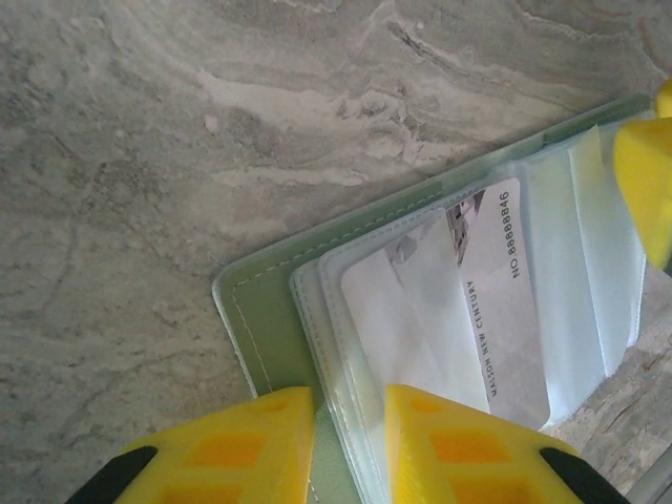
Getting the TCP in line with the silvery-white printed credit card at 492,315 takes 0.039 meters right and 0.008 meters up.
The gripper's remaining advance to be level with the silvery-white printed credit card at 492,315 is 0.025 meters.
